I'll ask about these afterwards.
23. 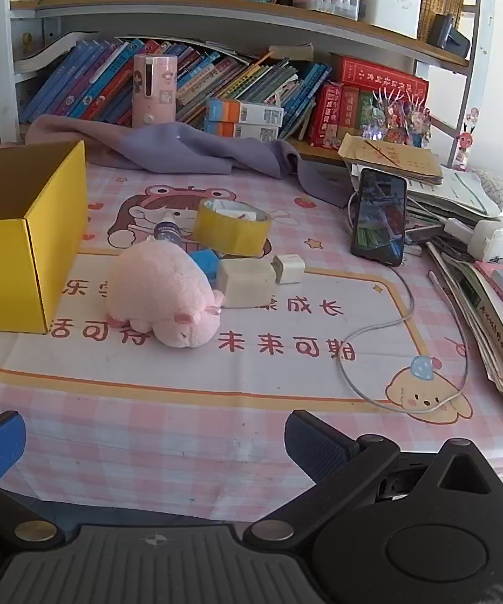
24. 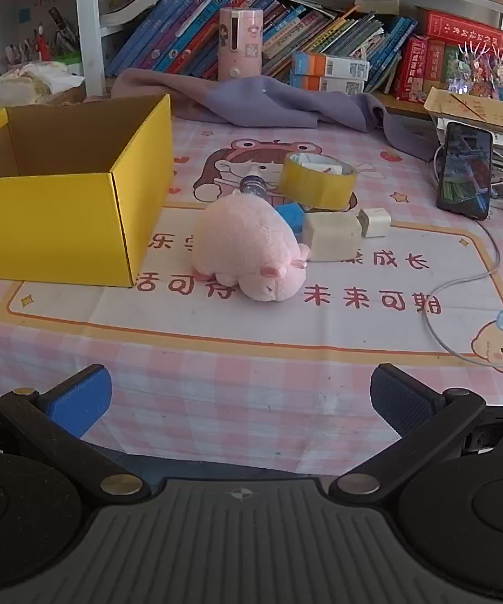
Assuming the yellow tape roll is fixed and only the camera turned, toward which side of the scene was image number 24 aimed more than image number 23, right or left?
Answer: Left.
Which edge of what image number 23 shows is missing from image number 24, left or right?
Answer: Right.
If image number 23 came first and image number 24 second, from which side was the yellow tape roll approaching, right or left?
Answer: Left.
